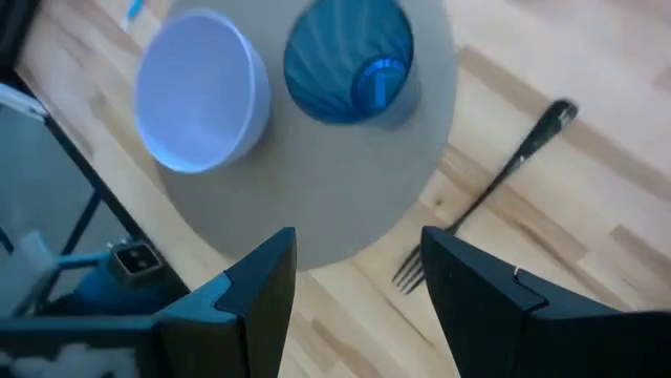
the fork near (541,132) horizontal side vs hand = right
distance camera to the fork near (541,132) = 273 mm
